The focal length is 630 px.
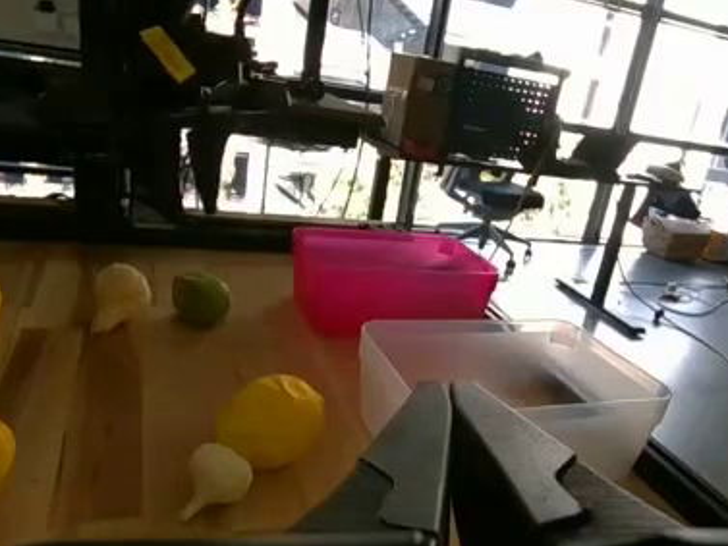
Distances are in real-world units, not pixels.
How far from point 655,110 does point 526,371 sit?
15.020 ft

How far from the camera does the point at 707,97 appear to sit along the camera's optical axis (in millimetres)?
4506

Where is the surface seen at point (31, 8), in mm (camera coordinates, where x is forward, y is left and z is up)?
(3320, 1679, 1337)

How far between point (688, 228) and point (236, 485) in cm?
499.0

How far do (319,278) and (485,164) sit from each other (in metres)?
2.15

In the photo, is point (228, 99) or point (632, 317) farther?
point (632, 317)

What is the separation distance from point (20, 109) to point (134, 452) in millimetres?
877

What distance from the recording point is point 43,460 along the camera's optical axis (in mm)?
355

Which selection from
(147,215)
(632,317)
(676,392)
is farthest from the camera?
(632,317)

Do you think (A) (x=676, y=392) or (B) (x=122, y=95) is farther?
(A) (x=676, y=392)

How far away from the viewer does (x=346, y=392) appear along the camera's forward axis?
476 millimetres

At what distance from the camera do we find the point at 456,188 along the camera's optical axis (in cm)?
375.9

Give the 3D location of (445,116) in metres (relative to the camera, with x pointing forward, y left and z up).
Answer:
(2.491, -0.323, 0.613)

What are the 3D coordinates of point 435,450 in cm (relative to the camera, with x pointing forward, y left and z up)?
(7.6, -0.9, -2.2)

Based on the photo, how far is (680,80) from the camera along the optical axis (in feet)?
14.46

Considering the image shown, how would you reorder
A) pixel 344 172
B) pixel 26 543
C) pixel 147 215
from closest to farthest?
pixel 26 543 → pixel 147 215 → pixel 344 172

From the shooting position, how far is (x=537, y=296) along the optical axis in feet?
11.31

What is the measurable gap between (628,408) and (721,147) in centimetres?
510.0

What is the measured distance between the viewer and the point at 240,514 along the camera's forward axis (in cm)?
33.5

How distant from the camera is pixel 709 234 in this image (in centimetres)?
464.0

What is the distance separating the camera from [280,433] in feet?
1.18

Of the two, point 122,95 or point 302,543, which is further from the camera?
point 122,95
